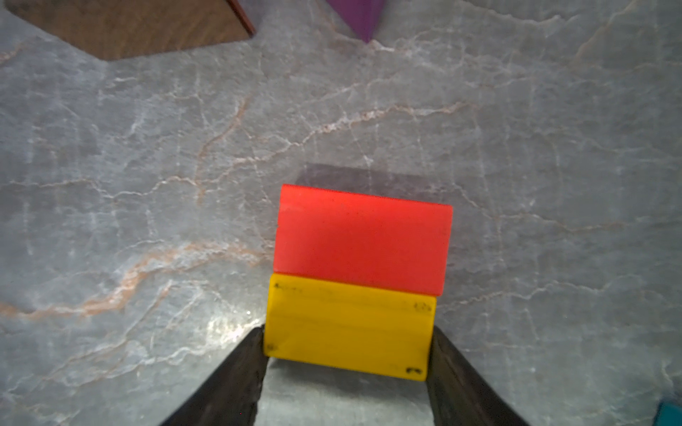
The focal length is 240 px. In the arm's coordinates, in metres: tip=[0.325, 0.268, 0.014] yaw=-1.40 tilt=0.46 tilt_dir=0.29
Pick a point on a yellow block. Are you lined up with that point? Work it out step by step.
Yellow block: pixel (349, 324)
Going straight down, the gripper lands at: (342, 345)
Offset right in the picture ≈ 0.002 m
Offset up in the picture ≈ 0.014 m
Picture right, in the arm's axes = (cos(yaw), sin(yaw)) = (cos(-1.40), sin(-1.40)) = (0.170, -0.985)
Picture up, in the arm's axes = (-sin(yaw), cos(yaw)) = (0.985, 0.170)
Move = offset right · picture right + offset up · picture up = 0.002 · (0.170, -0.985) + 0.014 · (0.985, 0.170) = (0.014, 0.000) m
Goal = tip + move = (0.325, 0.268) + (0.014, 0.000) = (0.339, 0.268) m
Length of the move = √(0.014² + 0.000²) = 0.014 m
Lined up (within 0.02 m)? 0.014 < 0.02, so yes
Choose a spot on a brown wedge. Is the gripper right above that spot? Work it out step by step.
Brown wedge: pixel (129, 25)
Going straight down, the gripper lands at: (342, 345)
Offset right in the picture ≈ -0.076 m
Offset up in the picture ≈ 0.110 m
Picture right, in the arm's axes = (cos(yaw), sin(yaw)) = (cos(-1.40), sin(-1.40)) = (0.170, -0.985)
Picture up, in the arm's axes = (-sin(yaw), cos(yaw)) = (0.985, 0.170)
Move = offset right · picture right + offset up · picture up = -0.076 · (0.170, -0.985) + 0.110 · (0.985, 0.170) = (0.095, 0.094) m
Goal = tip + move = (0.325, 0.268) + (0.095, 0.094) = (0.420, 0.362) m
Length of the move = √(0.095² + 0.094²) = 0.134 m
Lined up (within 0.02 m)? 0.134 ≥ 0.02, so no
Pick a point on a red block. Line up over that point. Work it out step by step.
Red block: pixel (364, 239)
Going straight down, the gripper lands at: (342, 345)
Offset right in the picture ≈ 0.007 m
Offset up in the picture ≈ 0.041 m
Picture right, in the arm's axes = (cos(yaw), sin(yaw)) = (cos(-1.40), sin(-1.40)) = (0.170, -0.985)
Picture up, in the arm's axes = (-sin(yaw), cos(yaw)) = (0.985, 0.170)
Move = offset right · picture right + offset up · picture up = 0.007 · (0.170, -0.985) + 0.041 · (0.985, 0.170) = (0.042, 0.000) m
Goal = tip + move = (0.325, 0.268) + (0.042, 0.000) = (0.367, 0.268) m
Length of the move = √(0.042² + 0.000²) = 0.042 m
Already lined up (within 0.02 m)? 0.042 ≥ 0.02, so no
